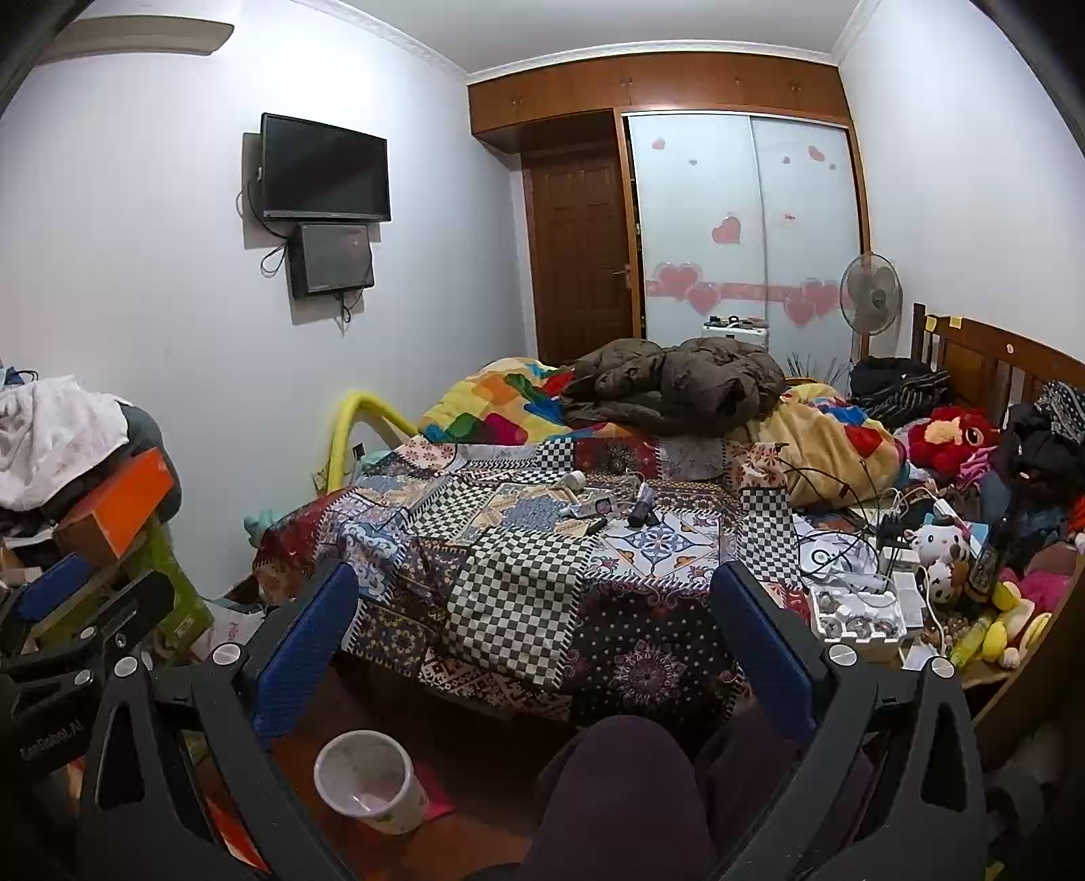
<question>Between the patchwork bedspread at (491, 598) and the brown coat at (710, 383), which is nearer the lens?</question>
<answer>patchwork bedspread</answer>
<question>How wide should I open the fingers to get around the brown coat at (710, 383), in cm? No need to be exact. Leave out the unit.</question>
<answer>20</answer>
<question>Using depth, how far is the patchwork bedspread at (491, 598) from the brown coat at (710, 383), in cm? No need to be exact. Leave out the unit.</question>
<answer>58</answer>
